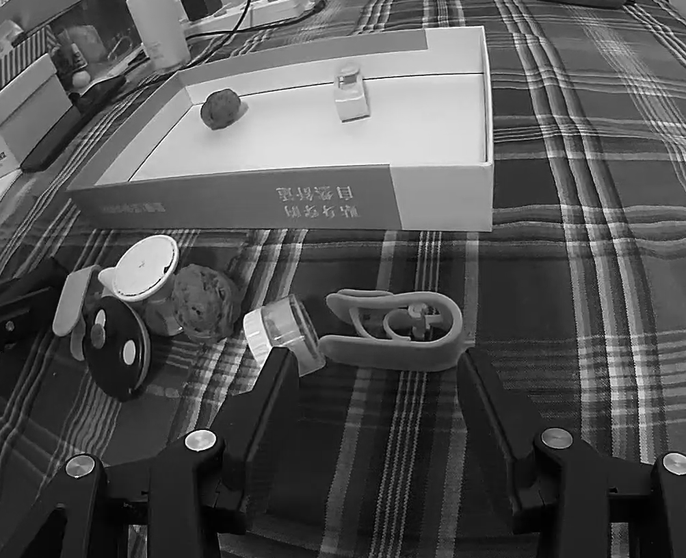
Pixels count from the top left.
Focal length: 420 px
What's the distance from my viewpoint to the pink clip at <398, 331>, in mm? about 139 mm
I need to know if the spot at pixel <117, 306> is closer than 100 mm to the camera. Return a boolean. false
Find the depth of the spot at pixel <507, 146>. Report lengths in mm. about 195 mm
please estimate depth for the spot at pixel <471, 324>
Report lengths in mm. about 144 mm
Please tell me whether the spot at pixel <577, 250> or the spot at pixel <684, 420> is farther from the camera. the spot at pixel <577, 250>
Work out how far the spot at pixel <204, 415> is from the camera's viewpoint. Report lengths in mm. about 148 mm
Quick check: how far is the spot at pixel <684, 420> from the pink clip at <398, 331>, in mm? about 105 mm
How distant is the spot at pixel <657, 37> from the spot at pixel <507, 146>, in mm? about 247 mm
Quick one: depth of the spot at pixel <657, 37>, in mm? about 249 mm
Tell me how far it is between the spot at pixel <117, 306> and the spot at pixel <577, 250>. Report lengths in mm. about 192 mm
